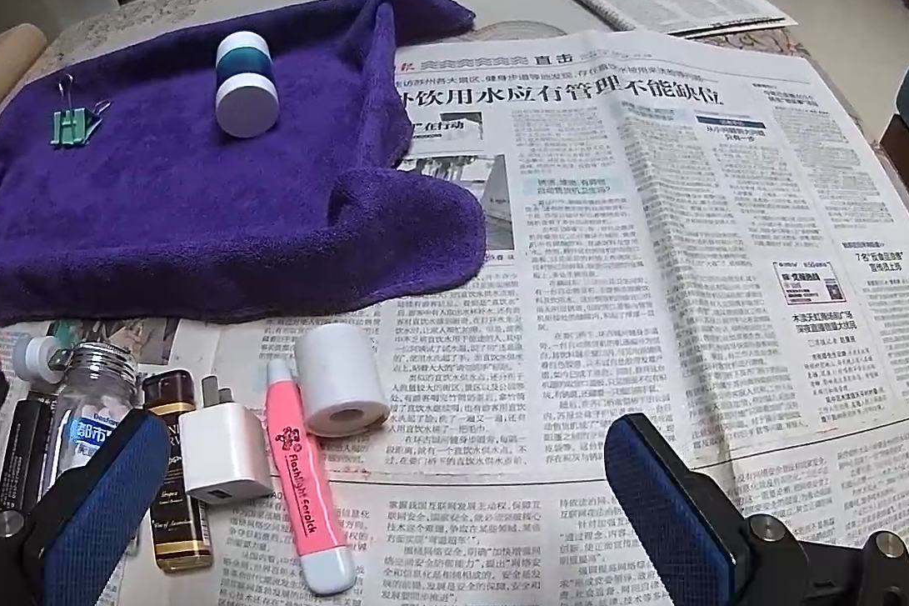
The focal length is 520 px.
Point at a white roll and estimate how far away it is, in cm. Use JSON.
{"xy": [341, 379], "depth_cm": 16.4}
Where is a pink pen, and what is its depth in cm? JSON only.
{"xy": [307, 508], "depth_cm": 15.5}
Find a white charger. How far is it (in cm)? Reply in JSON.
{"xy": [224, 450], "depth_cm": 15.6}
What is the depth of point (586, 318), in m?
0.191
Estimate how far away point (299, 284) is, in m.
0.199
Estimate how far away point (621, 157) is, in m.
0.234
